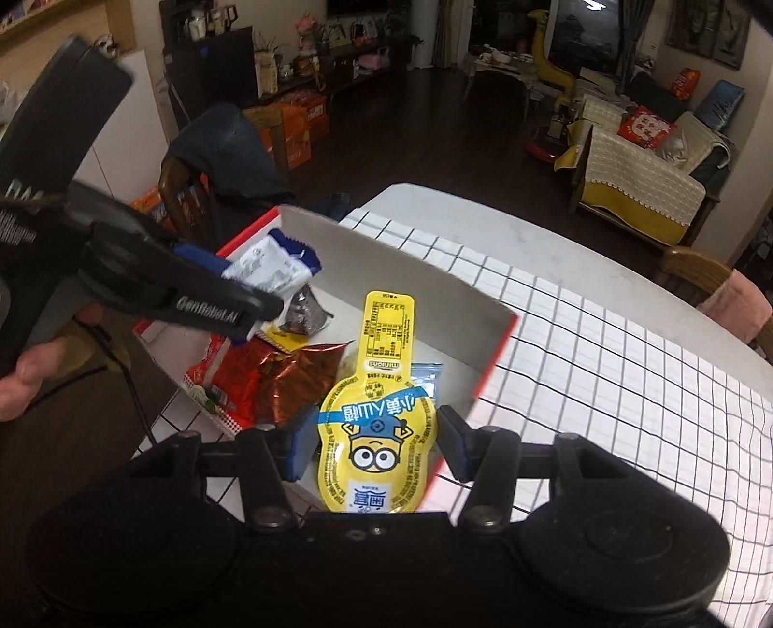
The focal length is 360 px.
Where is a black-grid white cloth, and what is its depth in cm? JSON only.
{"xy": [628, 377], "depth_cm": 36.6}
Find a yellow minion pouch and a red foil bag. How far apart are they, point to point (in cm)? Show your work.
Yellow minion pouch: pixel (377, 435), depth ≈ 13.4 cm
Red foil bag: pixel (276, 382), depth ≈ 28.7 cm
Difference across the image ≈ 8.4 cm
Depth difference = 28.7 − 13.4 = 15.3 cm
Total distance = √(difference across the image² + depth difference²) = √(8.4² + 15.3²) = 17.5 cm
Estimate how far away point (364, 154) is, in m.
2.04
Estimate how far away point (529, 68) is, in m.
2.44
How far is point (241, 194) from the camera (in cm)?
71.8
